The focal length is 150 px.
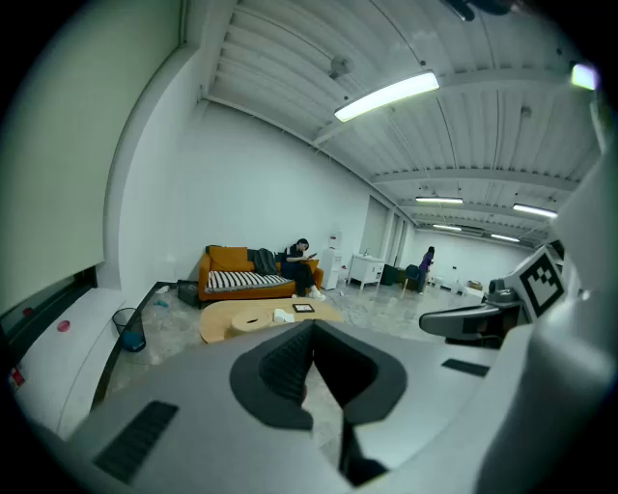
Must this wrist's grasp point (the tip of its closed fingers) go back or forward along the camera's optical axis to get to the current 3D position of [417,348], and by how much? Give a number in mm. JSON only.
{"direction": "back", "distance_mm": 46}

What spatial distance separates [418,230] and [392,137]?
479.3cm

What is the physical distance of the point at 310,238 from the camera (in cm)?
278.8

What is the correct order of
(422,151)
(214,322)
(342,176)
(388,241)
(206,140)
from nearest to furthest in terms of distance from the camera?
(214,322) → (206,140) → (422,151) → (342,176) → (388,241)

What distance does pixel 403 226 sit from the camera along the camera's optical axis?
195.94 inches

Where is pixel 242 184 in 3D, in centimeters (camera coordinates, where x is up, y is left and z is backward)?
(94.4, 98.3, -194.5)

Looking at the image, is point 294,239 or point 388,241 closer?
point 294,239

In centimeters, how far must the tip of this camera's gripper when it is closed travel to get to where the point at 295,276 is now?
191.8

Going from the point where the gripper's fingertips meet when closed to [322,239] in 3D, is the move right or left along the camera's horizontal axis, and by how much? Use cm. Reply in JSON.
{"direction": "right", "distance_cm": 25.2}

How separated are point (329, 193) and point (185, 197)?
2.511 m

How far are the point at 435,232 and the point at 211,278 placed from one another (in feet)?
23.011

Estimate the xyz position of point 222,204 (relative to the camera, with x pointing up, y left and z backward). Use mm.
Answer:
(629, 1226, -1837)

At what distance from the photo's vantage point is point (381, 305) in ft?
8.395

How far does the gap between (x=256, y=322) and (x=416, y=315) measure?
113.72 inches

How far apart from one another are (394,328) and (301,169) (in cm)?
300.9

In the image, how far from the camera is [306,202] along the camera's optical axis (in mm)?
2614

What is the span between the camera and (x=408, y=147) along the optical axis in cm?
188.5

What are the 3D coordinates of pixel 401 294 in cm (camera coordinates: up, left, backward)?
(-124.1, -245.1, -341.6)

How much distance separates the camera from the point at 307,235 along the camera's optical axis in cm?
274.5

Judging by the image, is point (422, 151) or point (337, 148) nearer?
point (422, 151)

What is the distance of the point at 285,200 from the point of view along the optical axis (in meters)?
2.374

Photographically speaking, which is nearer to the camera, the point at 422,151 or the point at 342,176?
the point at 422,151

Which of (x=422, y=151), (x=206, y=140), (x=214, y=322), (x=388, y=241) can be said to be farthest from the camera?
(x=388, y=241)

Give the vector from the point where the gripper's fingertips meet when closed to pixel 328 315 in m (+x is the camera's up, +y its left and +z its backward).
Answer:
(-0.475, -0.144, -0.959)

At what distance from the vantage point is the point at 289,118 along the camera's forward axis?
6.276 ft

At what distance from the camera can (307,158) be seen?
246.8 centimetres

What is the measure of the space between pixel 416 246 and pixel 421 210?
1602 millimetres
